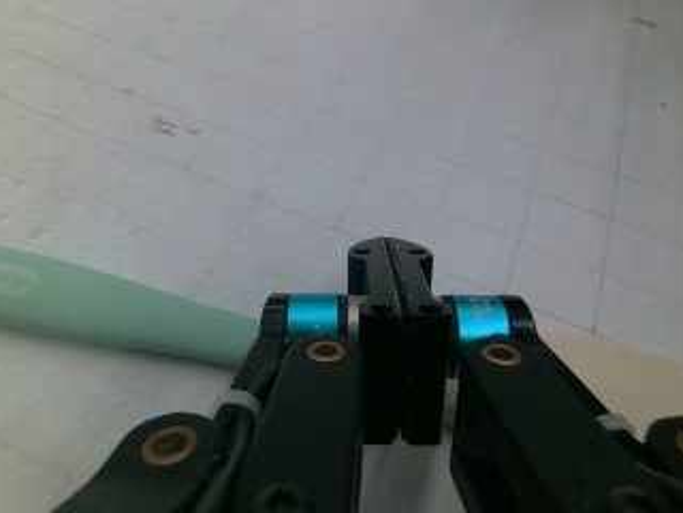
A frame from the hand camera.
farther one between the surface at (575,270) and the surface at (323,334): the surface at (575,270)
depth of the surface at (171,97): 0.152m
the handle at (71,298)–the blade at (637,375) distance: 0.136m
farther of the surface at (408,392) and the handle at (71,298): the handle at (71,298)
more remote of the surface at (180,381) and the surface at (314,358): the surface at (180,381)
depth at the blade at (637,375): 0.112m
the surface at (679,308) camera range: 0.123m
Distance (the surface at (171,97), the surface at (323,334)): 0.113m
